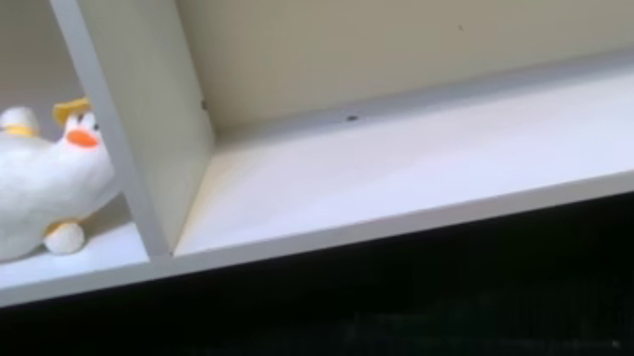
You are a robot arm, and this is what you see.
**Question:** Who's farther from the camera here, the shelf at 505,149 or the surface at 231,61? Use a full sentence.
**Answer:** Of the shelf at 505,149 and the surface at 231,61, the one with the larger depth is the surface at 231,61.

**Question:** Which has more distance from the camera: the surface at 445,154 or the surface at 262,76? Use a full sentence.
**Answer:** Out of the surface at 262,76 and the surface at 445,154, the one further from the camera is the surface at 262,76.

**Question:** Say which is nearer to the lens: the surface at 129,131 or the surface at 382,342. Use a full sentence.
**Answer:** Looking at the surface at 129,131 and the surface at 382,342, the camera sits closer to the surface at 129,131.

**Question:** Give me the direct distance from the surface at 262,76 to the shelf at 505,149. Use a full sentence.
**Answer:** The distance separating the surface at 262,76 and the shelf at 505,149 is roughly 208 millimeters.

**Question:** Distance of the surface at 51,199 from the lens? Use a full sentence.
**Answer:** The distance from the camera to the surface at 51,199 is 339 millimeters.

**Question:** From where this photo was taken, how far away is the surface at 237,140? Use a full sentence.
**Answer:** The camera's distance to the surface at 237,140 comes out to 463 millimeters.

